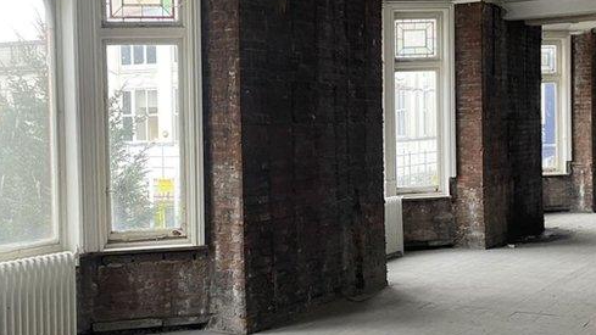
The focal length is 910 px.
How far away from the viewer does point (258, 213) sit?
7.10 meters

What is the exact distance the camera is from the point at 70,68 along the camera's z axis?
21.4 feet

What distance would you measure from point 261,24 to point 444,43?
196 inches

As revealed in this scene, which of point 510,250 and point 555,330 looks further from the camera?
point 510,250

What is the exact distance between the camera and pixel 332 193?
801 centimetres

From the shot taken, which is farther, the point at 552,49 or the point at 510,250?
the point at 552,49

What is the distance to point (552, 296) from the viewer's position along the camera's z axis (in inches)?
328

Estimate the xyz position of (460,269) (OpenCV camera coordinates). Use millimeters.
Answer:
(1777, 1128, 9989)

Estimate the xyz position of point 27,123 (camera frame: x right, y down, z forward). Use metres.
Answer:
(-1.91, -0.31, 6.34)

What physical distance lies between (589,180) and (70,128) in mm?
11505

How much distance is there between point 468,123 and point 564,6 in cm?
192

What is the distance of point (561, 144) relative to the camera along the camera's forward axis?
1600cm

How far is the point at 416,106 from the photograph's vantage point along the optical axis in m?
11.6

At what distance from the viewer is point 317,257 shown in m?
7.82

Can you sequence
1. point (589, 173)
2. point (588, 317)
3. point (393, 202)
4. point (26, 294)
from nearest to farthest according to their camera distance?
point (26, 294), point (588, 317), point (393, 202), point (589, 173)

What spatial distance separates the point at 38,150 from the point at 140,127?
851 mm

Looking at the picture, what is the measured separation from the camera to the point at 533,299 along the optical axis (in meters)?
8.21

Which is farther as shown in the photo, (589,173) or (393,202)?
(589,173)

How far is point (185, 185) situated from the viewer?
7068 millimetres

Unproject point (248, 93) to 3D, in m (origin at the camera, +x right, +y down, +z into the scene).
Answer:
(-0.39, -0.57, 6.98)

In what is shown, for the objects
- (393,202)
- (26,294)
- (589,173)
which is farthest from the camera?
(589,173)

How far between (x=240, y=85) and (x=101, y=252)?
1644 mm

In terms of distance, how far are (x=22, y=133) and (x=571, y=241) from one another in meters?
8.28
